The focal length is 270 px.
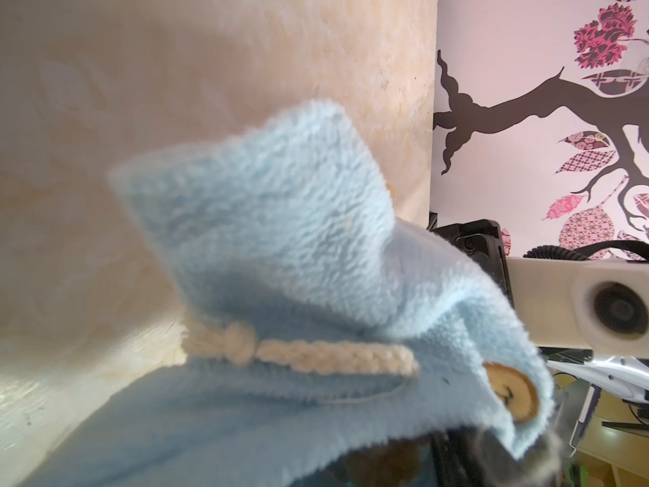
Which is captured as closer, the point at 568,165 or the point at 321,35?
the point at 321,35

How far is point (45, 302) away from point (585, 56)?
0.74m

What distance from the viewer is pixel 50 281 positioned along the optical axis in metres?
0.12

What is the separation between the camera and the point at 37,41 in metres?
0.10

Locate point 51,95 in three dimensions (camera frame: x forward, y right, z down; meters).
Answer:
(0.110, -0.102, -0.052)

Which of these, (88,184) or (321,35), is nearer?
(88,184)

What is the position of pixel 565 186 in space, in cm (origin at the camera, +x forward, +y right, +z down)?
(52.1, 50.8, -11.3)

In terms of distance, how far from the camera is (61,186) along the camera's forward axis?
0.12 m

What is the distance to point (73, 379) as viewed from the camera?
132mm

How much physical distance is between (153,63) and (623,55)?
689 millimetres

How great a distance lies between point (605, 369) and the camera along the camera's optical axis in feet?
0.95

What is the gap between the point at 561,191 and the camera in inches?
20.81

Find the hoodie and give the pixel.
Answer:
(292, 252)

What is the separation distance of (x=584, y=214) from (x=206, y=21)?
719 millimetres

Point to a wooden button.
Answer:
(512, 393)

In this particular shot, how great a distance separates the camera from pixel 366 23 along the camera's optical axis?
282 millimetres

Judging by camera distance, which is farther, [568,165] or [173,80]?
[568,165]

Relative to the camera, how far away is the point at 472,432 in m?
0.06

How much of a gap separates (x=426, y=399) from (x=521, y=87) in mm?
662
